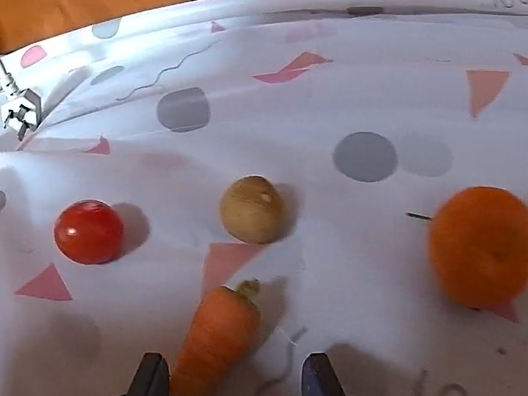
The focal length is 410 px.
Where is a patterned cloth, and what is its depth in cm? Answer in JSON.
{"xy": [234, 100], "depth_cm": 20.5}
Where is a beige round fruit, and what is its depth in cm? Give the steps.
Location: (252, 205)
Endpoints: (252, 176), (252, 243)
Span in pixels = 243 - 176 = 67 px
Real span: about 2.6 cm
Depth = focal length * real span / span in pixels = 410 * 2.6 / 67 = 15.9 cm
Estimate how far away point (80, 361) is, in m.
0.14
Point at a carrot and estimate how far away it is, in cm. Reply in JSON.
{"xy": [222, 331], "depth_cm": 12.3}
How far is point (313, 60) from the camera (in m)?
0.24
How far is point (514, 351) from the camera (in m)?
0.11
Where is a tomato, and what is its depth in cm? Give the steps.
Location: (89, 229)
Endpoints: (88, 199), (88, 263)
Span in pixels = 263 - 199 = 64 px
Real span: about 2.8 cm
Depth = focal length * real span / span in pixels = 410 * 2.8 / 64 = 17.9 cm
